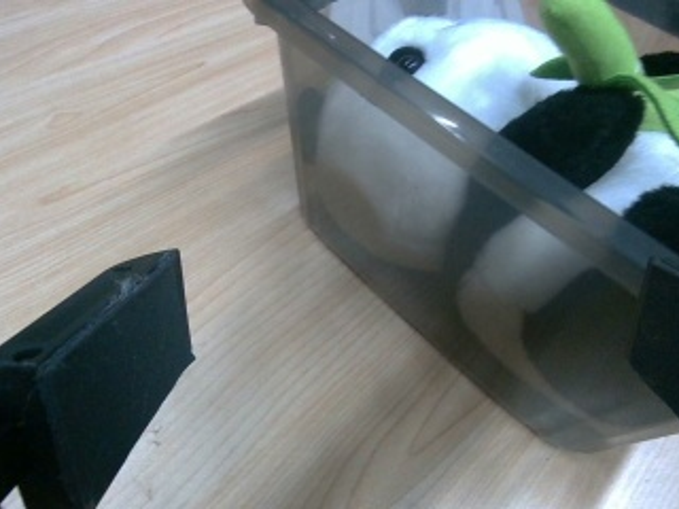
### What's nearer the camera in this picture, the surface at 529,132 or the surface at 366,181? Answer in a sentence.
Of the surface at 529,132 and the surface at 366,181, the lower depth value goes to the surface at 529,132.

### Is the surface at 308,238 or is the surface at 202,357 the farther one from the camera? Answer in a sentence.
Between the surface at 308,238 and the surface at 202,357, the greater distance from the camera belongs to the surface at 308,238.

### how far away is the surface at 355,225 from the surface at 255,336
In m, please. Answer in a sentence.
The segment joining the surface at 255,336 and the surface at 355,225 has a length of 0.070 metres.

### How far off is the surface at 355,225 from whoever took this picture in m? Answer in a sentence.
The surface at 355,225 sits 0.212 metres from the camera.

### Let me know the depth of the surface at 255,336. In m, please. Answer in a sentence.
In camera coordinates, the surface at 255,336 has a depth of 0.219 metres.

